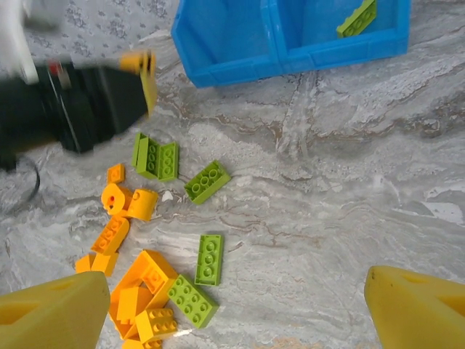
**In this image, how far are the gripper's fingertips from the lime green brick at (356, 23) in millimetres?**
About 421 mm straight-line.

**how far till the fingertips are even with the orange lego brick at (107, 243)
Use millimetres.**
It's 282 mm.

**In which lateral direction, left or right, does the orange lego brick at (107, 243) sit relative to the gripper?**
It's left for the orange lego brick at (107, 243).

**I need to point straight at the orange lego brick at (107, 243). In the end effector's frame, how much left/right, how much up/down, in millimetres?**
Shift 196 mm to the left and 212 mm down.

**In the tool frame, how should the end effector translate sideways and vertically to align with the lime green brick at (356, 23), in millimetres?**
To line the gripper up with the lime green brick at (356, 23) in its own frame, it should move 171 mm to the right and 95 mm up.

